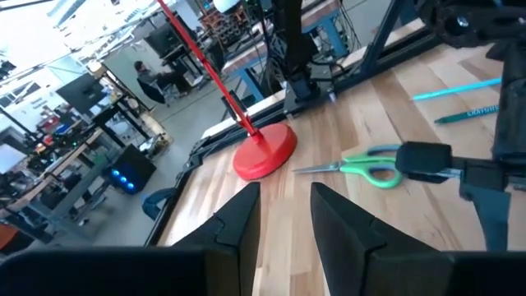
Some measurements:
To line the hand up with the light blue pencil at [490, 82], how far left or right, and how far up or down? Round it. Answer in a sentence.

I'd say 31 cm to the right and 2 cm up.

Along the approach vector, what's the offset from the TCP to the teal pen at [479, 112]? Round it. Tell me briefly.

About 25 cm along the axis.

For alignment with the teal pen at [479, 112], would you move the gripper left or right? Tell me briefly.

Right, as far as I can tell.

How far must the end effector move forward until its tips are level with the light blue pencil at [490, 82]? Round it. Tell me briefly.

The light blue pencil at [490, 82]: 29 cm.

